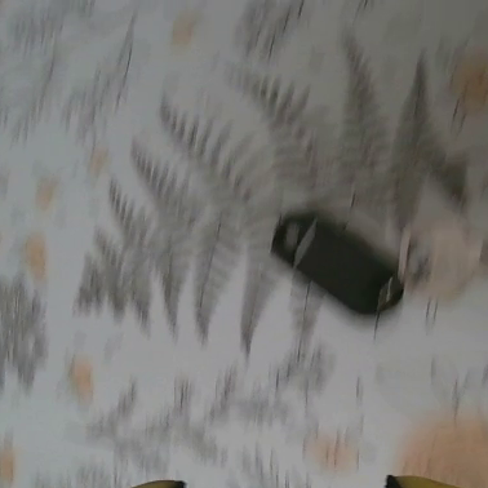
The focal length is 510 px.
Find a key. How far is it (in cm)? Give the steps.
Position in the image: (338, 265)
Opposite edges: (279, 221), (398, 301)
Span in pixels = sqrt((398 - 279)^2 + (301 - 221)^2) = 143 px
Physical span ≈ 4.8 cm
Distance = focal length * physical span / span in pixels = 510 * 4.8 / 143 = 17.1 cm
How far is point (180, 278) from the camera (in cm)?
18.9
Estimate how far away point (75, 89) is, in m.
0.209
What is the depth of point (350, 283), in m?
0.161
